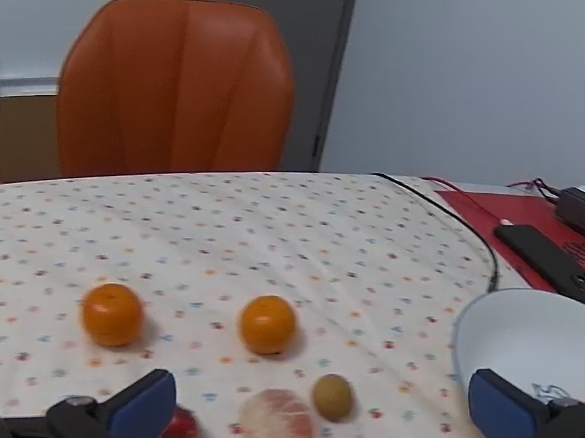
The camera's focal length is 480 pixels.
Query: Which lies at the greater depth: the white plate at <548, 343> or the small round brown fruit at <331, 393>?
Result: The white plate.
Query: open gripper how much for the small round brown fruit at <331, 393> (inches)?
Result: 1.0 inches.
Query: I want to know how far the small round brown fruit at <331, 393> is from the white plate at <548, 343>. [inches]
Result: 8.1 inches.
